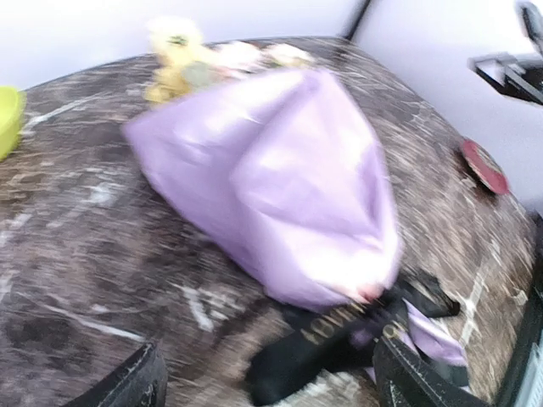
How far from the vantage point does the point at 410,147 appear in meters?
0.449

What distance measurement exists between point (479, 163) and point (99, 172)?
0.684m

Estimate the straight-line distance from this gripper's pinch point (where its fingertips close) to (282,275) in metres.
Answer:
0.089

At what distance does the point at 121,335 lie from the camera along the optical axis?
192 mm

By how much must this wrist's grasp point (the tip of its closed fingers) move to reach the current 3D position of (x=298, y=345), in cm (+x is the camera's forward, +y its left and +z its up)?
(7.9, -1.9, -3.6)

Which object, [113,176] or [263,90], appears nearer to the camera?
[263,90]

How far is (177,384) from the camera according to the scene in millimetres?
184

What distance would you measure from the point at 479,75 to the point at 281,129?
0.372m

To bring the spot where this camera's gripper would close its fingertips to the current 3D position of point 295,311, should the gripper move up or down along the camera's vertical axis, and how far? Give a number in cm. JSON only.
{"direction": "down", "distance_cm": 3.6}

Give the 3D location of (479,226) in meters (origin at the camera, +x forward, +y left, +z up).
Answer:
(0.391, -0.358, -0.037)

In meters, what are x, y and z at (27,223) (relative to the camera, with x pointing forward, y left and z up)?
(0.213, 0.225, -0.018)

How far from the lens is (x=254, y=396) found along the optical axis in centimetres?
18.9

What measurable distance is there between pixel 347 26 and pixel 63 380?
937mm

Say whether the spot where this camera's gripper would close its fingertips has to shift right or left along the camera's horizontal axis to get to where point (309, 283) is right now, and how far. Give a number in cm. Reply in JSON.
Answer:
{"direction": "right", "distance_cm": 2.7}

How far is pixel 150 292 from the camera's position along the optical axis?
219 millimetres

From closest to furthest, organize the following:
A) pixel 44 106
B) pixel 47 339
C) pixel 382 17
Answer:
pixel 47 339, pixel 44 106, pixel 382 17

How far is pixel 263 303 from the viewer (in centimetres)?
24.0

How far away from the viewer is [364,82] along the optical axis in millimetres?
545

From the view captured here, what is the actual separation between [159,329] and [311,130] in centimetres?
18.4

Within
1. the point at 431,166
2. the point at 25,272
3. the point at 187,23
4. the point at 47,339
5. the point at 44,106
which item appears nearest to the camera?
the point at 47,339

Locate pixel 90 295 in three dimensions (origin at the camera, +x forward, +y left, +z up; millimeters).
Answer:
(201, 142, -74)

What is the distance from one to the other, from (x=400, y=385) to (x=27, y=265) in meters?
0.278

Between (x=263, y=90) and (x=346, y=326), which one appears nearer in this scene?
(x=346, y=326)

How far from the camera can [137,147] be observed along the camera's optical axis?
8.44 inches

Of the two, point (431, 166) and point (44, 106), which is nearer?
point (44, 106)

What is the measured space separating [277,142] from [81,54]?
1.316 ft

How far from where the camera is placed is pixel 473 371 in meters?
0.243
